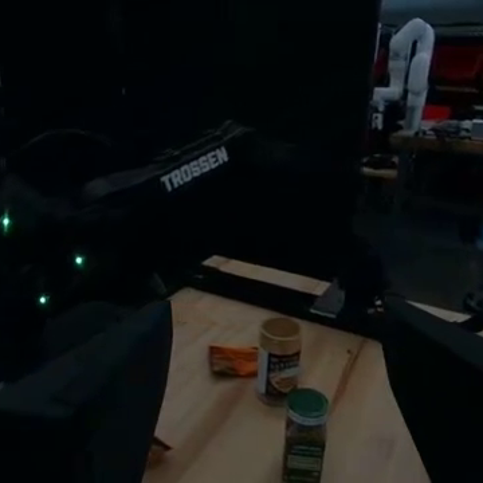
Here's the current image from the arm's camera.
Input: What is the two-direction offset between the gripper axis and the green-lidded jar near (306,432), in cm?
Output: 6.0 cm right; 28.2 cm down.
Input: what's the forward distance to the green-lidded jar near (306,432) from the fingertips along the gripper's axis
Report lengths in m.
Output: ~0.261 m.
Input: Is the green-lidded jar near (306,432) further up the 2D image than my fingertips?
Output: No.
